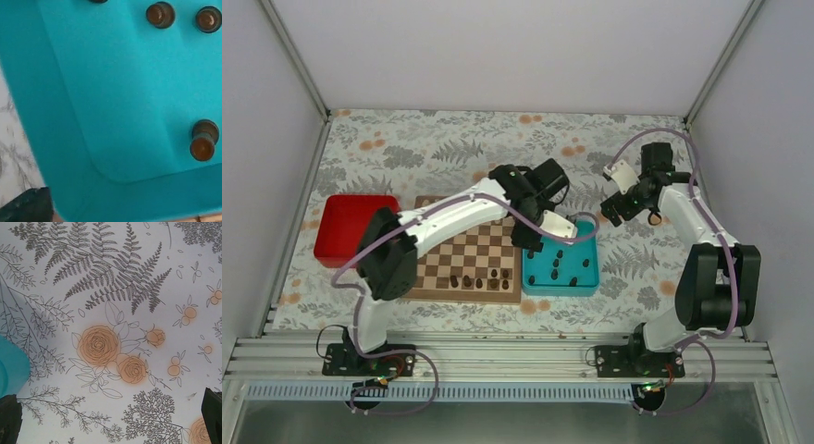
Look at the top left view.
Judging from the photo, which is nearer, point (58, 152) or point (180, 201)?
point (180, 201)

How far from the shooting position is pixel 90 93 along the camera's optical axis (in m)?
0.220

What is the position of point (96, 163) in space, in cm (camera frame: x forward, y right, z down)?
(23.2, -0.9, 3.5)

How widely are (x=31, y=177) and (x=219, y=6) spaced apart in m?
0.176

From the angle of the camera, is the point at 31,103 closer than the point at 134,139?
Yes

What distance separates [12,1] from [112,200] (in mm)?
128

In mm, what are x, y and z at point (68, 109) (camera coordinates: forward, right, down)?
(221, -26, -2)

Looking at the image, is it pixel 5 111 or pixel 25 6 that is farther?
pixel 5 111

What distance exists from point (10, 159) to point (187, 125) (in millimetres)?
133

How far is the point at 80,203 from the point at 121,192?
0.030 m

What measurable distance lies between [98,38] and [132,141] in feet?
0.227

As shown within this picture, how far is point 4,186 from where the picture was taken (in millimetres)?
265

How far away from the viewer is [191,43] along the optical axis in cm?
19.1

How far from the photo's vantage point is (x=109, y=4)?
7.93 inches

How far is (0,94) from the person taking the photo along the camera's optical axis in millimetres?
246

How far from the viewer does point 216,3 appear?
7.10 inches

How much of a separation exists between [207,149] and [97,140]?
0.080 metres

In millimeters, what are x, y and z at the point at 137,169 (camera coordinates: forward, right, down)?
(223, 18, 38)

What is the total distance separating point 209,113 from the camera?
19.8 centimetres

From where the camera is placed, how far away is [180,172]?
21.3 cm

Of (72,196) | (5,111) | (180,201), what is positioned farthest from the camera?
(5,111)

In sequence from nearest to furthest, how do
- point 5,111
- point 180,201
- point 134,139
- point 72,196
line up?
point 180,201 → point 72,196 → point 134,139 → point 5,111

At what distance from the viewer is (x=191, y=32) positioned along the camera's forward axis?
0.189 meters
